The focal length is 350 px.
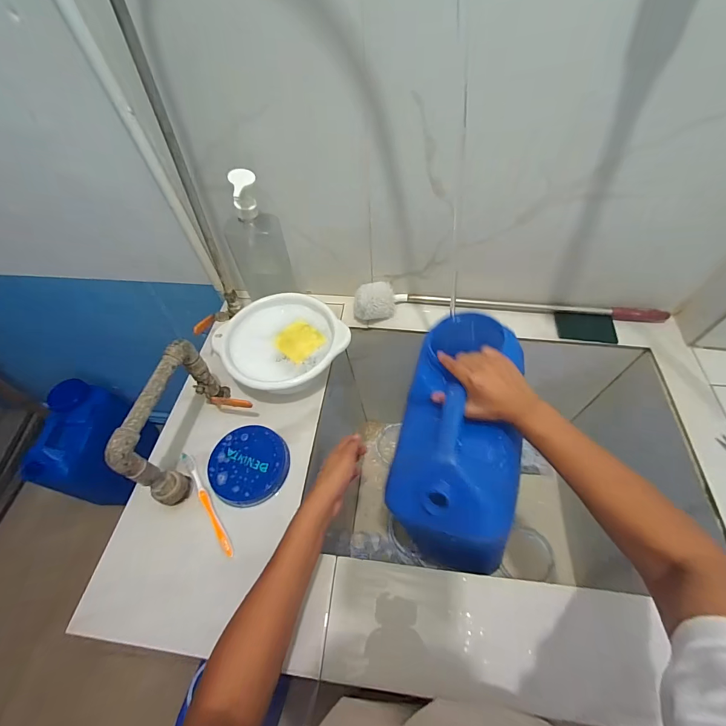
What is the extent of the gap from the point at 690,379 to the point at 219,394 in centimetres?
80.7

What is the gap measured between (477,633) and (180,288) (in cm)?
156.4

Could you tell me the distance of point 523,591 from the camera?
0.458 meters

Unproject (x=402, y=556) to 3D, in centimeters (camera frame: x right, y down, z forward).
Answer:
(9.3, 45.6, 83.0)

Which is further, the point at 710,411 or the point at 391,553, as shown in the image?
the point at 391,553

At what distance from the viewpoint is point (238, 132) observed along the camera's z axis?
54.3 cm

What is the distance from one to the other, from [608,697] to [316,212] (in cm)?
74.8

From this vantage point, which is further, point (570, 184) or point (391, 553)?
point (391, 553)

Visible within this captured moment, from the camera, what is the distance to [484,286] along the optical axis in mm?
676

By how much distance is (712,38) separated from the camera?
37.0 centimetres

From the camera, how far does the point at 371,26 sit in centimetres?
42.2

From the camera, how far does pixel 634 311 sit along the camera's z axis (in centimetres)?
66.1

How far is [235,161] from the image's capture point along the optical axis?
1.856 feet

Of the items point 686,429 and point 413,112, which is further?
point 686,429

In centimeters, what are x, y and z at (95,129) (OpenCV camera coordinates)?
(-80.4, -70.3, 106.1)

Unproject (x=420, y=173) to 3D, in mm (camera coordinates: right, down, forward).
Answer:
(86, -287, 533)

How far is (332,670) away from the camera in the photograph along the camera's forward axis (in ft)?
1.405

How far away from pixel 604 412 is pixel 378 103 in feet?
2.331

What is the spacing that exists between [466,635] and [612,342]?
1.834 ft

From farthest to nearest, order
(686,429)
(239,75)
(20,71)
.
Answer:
(20,71) → (686,429) → (239,75)

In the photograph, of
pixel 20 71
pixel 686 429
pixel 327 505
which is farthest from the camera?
pixel 20 71

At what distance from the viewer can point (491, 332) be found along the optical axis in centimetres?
54.3

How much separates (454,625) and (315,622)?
178 millimetres
